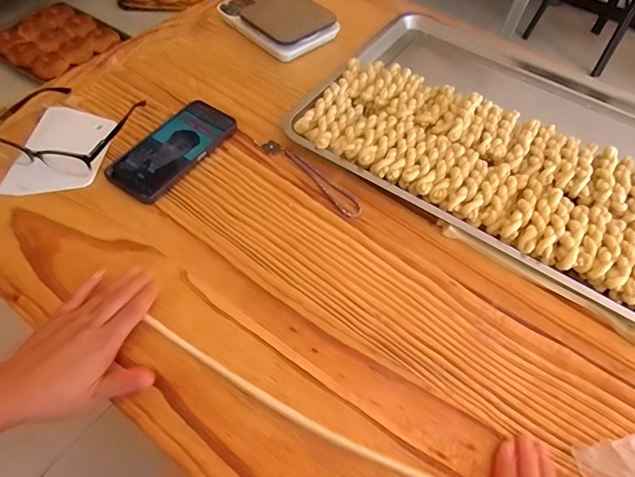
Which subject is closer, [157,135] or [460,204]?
[460,204]

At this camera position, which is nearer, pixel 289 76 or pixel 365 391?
pixel 365 391

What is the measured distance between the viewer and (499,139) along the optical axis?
0.534m

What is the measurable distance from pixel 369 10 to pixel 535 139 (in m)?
0.380

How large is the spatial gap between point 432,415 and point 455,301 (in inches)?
4.58

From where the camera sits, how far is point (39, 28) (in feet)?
5.584

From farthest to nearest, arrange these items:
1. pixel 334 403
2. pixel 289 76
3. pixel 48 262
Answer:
pixel 289 76, pixel 48 262, pixel 334 403

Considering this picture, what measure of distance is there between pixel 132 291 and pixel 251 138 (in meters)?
0.241

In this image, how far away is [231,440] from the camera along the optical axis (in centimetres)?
36.1

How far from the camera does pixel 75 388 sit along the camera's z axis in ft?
1.141

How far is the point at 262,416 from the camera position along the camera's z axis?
1.222ft

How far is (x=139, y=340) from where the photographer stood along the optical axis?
1.310 ft

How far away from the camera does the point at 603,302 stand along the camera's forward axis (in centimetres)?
44.0

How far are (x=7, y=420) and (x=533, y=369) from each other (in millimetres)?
452

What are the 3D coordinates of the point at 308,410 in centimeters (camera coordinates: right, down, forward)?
(-0.8, 15.2, 37.7)

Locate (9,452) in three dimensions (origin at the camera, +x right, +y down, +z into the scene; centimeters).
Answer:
(-64.5, 44.7, 89.3)

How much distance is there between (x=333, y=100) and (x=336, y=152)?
0.259 feet

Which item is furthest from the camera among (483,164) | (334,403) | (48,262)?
(483,164)

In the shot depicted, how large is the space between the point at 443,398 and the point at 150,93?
1.772 ft

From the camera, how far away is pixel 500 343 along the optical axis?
0.419 meters

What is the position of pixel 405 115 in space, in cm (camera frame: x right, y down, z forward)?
(11.3, -15.7, 54.8)

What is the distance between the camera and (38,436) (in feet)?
2.982
